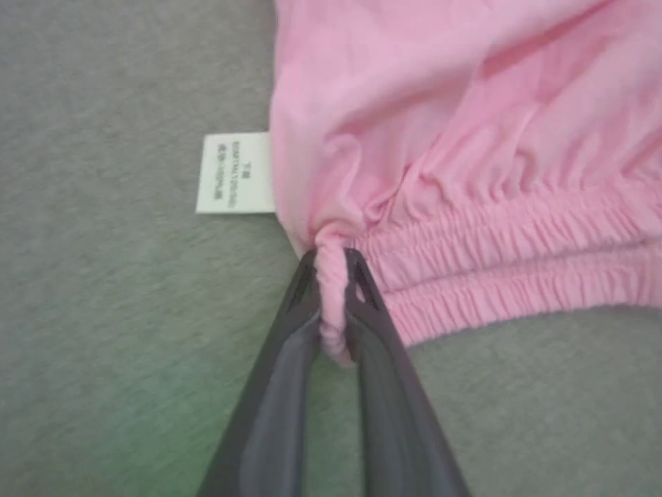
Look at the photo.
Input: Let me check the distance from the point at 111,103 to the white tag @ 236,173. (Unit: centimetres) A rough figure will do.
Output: It's about 5 centimeters.
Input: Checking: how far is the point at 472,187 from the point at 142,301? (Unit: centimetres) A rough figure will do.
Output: Roughly 11 centimeters.
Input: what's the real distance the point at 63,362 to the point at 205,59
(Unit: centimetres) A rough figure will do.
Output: 10 centimeters
